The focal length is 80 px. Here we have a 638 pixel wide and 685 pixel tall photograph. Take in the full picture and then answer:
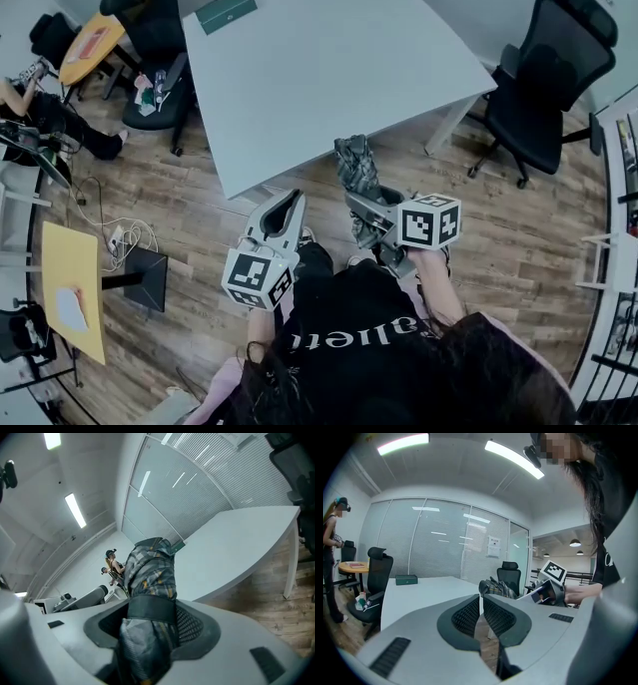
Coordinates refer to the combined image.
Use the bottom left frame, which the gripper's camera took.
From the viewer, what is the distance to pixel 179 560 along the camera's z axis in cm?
73.3

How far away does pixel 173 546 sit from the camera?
1.012 m

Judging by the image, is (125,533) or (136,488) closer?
(136,488)

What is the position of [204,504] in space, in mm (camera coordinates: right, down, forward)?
(687, -779, 978)

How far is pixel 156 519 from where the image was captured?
1.699m

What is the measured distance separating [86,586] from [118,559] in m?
1.521

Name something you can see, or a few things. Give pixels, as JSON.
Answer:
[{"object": "umbrella", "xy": [150, 574]}]

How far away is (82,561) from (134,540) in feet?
6.729

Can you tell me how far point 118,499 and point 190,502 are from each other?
6.174 ft

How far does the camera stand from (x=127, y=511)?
1.988 meters

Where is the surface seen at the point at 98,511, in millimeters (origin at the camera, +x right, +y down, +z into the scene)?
(-2213, -1758, 2397)

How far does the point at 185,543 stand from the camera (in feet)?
3.249

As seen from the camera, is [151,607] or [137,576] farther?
[137,576]

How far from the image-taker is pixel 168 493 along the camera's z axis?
1.148 meters

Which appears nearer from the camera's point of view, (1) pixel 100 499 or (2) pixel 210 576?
(2) pixel 210 576

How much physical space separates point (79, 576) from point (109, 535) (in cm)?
190.8

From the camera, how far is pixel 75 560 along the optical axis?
2152 millimetres

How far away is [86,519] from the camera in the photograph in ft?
7.246
